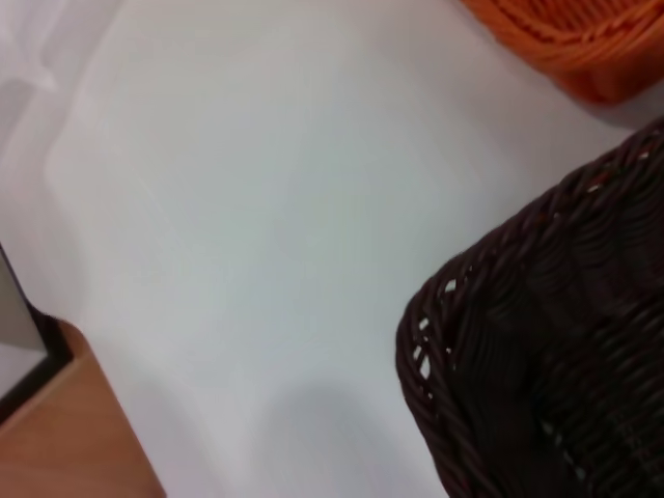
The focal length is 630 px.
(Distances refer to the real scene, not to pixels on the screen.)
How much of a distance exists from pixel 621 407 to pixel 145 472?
24.6cm

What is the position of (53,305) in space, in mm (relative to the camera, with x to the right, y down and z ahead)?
(-186, 36, 413)

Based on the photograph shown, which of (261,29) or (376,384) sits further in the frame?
(261,29)

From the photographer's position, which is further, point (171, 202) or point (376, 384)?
point (171, 202)

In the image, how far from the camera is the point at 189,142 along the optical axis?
0.42 metres

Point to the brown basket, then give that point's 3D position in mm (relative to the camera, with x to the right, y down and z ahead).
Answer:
(540, 363), at (88, 50, 277)

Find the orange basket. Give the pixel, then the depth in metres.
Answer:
(581, 43), 0.268 metres

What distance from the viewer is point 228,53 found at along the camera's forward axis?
1.419 feet

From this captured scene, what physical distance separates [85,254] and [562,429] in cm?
31.0

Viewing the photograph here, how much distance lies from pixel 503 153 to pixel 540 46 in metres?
0.07

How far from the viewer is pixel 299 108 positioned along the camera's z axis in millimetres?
395

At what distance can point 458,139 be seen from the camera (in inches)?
13.72

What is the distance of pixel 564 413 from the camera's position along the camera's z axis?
0.880 ft

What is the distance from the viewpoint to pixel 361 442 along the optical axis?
0.31m

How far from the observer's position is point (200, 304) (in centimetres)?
37.3

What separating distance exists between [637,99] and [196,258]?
25.9 centimetres

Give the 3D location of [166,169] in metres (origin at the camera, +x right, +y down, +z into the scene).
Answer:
(-0.114, -0.053, 0.417)

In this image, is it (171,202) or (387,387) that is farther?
(171,202)

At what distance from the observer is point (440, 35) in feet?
1.23
